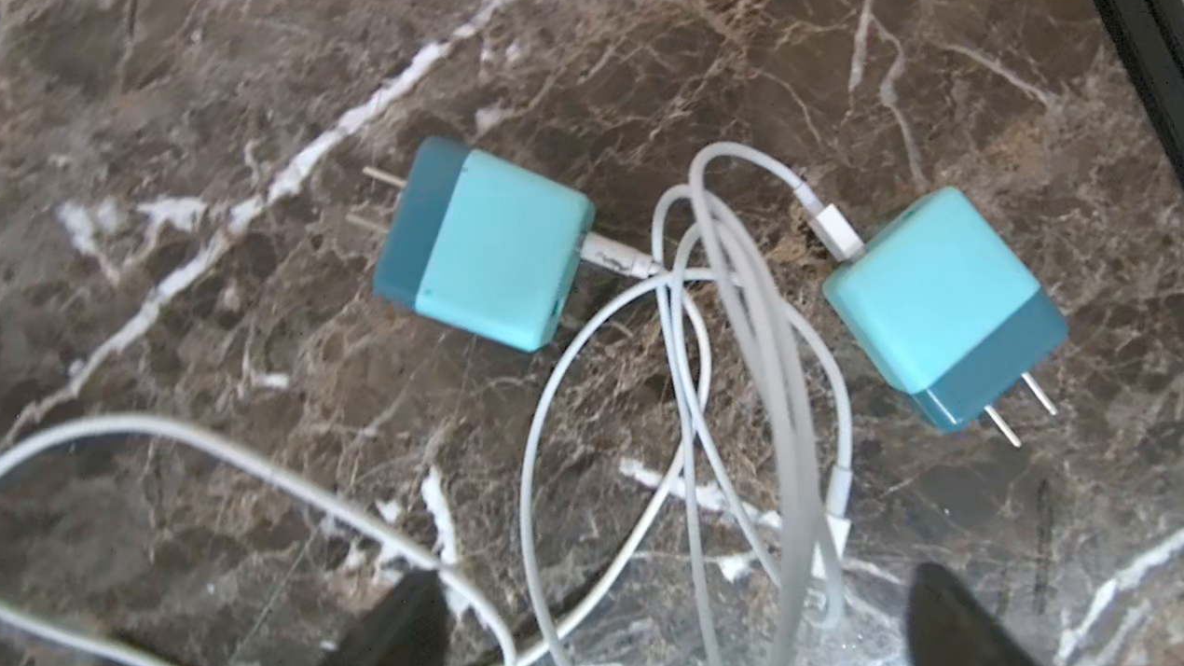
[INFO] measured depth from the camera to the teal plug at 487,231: 15.8 centimeters
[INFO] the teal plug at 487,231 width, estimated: 4.7 centimeters
